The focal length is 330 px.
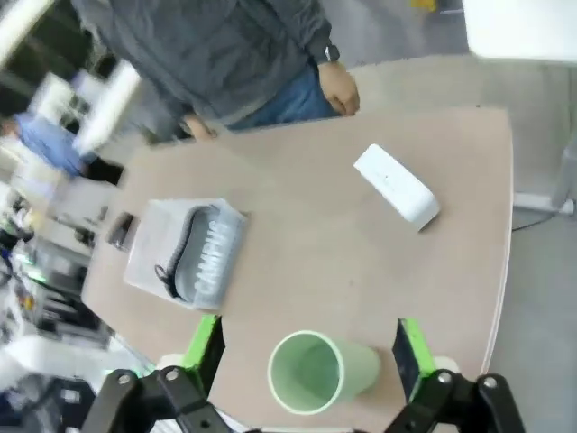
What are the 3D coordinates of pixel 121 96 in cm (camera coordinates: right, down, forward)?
(-99.6, -76.4, 165.9)

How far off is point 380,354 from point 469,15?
0.677 meters

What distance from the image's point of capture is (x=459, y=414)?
3.38 inches

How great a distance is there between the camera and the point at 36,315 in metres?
1.773

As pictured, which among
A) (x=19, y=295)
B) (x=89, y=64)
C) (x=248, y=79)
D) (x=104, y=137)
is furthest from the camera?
(x=89, y=64)

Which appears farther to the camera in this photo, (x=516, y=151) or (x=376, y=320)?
(x=516, y=151)

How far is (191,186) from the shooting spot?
32.10 inches

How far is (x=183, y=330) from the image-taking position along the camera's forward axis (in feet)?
2.118

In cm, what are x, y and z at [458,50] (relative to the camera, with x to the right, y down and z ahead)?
(89.6, -92.1, 138.7)

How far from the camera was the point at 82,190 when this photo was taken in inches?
140.00

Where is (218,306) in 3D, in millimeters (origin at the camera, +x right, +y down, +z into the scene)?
(-136, 158, 608)

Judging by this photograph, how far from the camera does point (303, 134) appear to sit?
652mm

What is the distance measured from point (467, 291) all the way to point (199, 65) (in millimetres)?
665

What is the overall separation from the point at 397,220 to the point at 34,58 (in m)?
6.257

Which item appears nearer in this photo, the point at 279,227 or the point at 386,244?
the point at 386,244

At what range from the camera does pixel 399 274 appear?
44.5 cm

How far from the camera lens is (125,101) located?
1595mm

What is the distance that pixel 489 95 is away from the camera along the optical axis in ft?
4.079

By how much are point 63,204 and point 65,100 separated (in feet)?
4.759

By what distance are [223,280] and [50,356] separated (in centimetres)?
59.3

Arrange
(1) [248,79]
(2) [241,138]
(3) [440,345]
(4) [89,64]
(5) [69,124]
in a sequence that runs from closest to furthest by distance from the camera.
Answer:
(3) [440,345] < (1) [248,79] < (2) [241,138] < (5) [69,124] < (4) [89,64]

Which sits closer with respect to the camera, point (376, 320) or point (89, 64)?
point (376, 320)

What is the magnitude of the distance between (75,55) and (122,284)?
5655 mm
